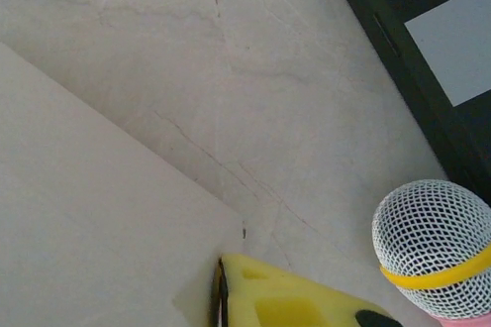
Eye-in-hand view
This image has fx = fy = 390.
Operator: How far must the end effector travel sideways and vertically to aim directly at the black checkerboard near (444,6)? Answer in a sentence.
Robot: To face the black checkerboard near (444,6) head-on, the hand should translate 98 millimetres to the right and 46 millimetres up.
Operator: I want to know how far the pink microphone near (446,259) is from the camera. Answer in a sentence.
Robot: The picture puts the pink microphone near (446,259) at a depth of 144 millimetres.
Operator: If we only count the gripper's forward direction, how far is the black checkerboard near (444,6) from the fingertips? Answer in a sentence.
Robot: Along where the gripper points, the separation between its tips and the black checkerboard near (444,6) is 98 millimetres.
Operator: Does the pink microphone near (446,259) lie on the left-hand or right-hand side of the gripper? Tell me briefly.
Robot: The pink microphone near (446,259) lies to the gripper's right.
